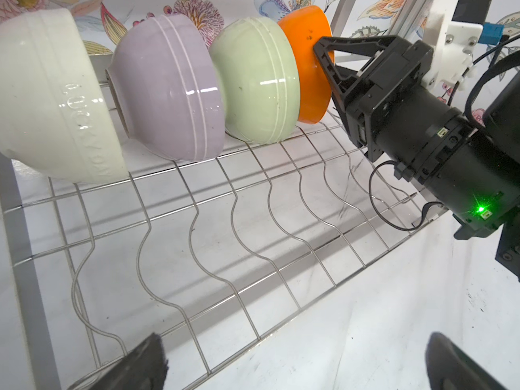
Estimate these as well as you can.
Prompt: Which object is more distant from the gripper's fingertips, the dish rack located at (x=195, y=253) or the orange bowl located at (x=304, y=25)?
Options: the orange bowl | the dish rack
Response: the orange bowl

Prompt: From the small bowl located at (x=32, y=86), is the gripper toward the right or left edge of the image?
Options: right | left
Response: right

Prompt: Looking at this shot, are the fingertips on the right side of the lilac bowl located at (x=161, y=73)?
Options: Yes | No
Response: Yes

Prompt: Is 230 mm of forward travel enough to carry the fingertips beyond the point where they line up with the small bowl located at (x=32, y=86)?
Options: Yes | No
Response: Yes

